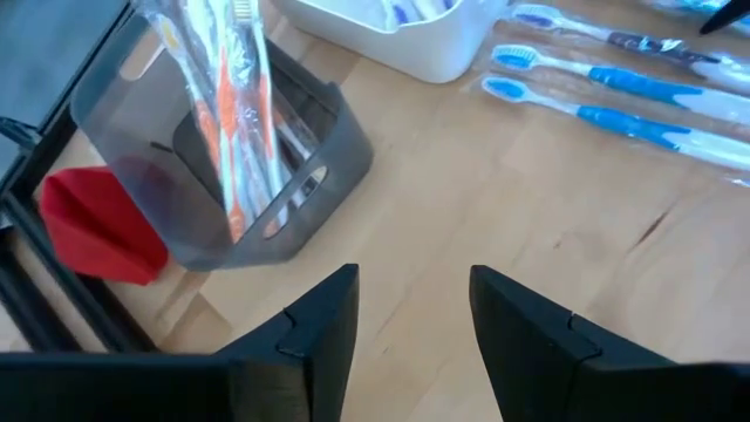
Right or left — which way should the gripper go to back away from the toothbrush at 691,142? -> left
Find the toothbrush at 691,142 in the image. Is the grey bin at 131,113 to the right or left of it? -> left
